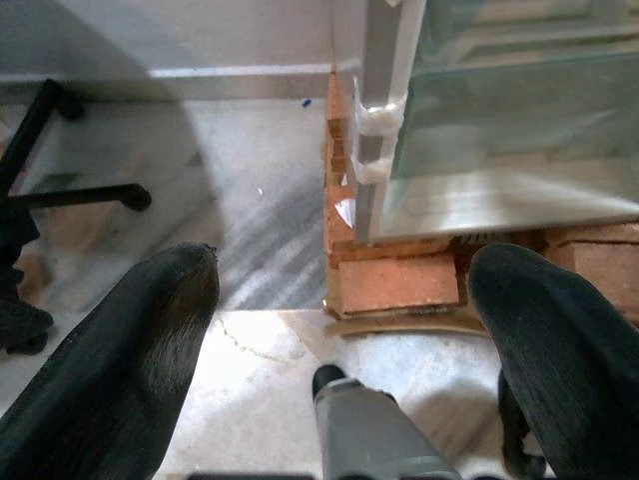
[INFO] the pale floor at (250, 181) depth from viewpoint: 82 centimeters
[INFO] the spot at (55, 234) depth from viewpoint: 82 centimeters
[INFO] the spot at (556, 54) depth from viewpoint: 34 centimeters
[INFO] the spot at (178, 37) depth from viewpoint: 74 centimeters
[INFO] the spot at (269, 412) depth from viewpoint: 69 centimeters
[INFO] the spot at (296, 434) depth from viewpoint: 67 centimeters
